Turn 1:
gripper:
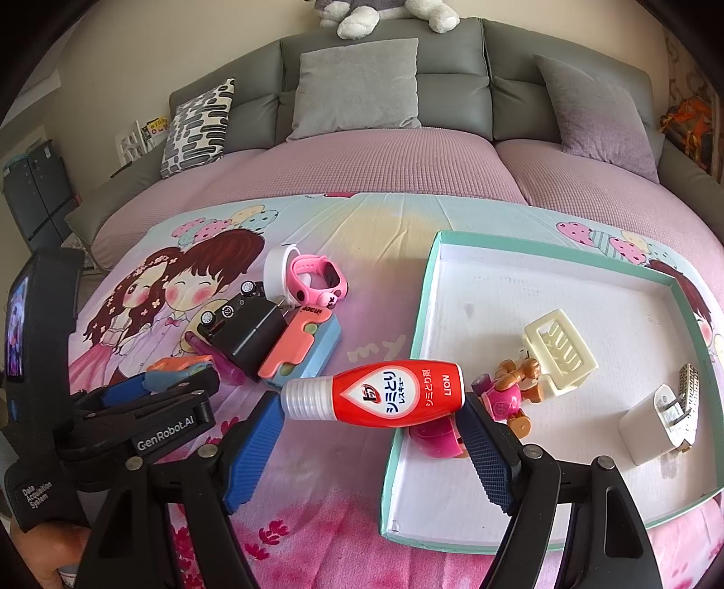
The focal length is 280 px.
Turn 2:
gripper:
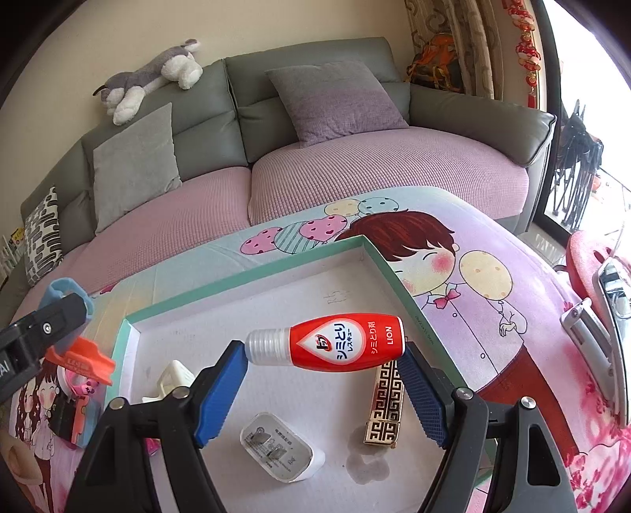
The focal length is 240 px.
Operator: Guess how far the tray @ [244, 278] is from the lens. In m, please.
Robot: approximately 0.230 meters
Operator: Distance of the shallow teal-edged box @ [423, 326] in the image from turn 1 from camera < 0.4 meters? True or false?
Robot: true
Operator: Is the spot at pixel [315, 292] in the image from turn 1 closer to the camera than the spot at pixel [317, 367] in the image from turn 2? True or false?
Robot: false
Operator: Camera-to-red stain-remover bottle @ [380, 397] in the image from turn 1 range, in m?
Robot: approximately 0.104 meters
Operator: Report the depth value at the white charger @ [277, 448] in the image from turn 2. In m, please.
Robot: approximately 0.102 meters
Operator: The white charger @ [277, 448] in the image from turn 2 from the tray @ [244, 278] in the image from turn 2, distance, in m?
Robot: approximately 0.163 meters
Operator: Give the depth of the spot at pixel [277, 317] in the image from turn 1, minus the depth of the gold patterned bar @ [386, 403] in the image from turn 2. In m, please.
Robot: 0.064 meters
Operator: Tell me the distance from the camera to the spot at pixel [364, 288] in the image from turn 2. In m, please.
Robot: approximately 0.224 meters
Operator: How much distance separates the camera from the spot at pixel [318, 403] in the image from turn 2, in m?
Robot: approximately 0.156 meters
